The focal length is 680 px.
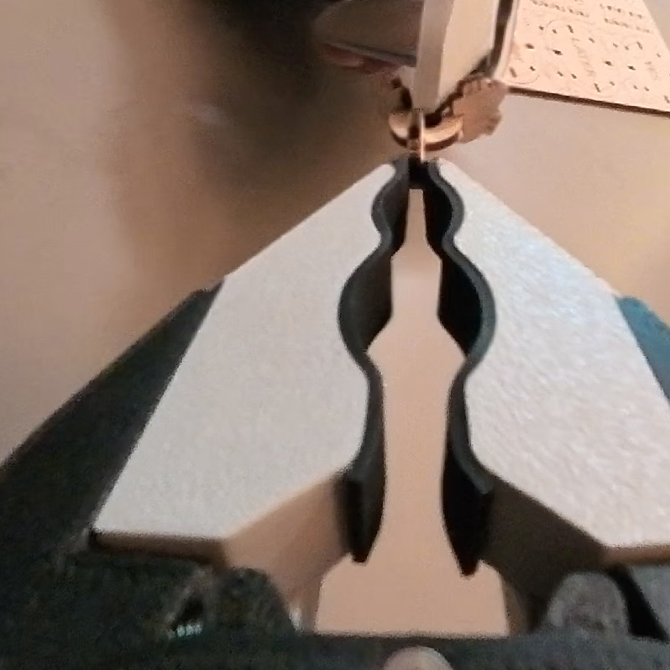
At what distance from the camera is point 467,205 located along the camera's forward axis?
11.1 cm

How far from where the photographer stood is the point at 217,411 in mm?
82

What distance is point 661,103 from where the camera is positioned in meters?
0.353

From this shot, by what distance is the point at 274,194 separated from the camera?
0.742 ft

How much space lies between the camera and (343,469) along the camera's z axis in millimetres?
74

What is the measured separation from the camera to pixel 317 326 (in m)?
0.091

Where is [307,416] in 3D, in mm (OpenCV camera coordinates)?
(-2, 8, 80)

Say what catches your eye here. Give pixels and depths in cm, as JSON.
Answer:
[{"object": "punched wooden sheet", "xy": [591, 20], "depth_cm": 35.5}]

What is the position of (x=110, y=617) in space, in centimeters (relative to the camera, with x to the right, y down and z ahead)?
(-1.8, 2.3, 6.6)

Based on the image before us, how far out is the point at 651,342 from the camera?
0.276ft

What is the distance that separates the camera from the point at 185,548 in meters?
0.070
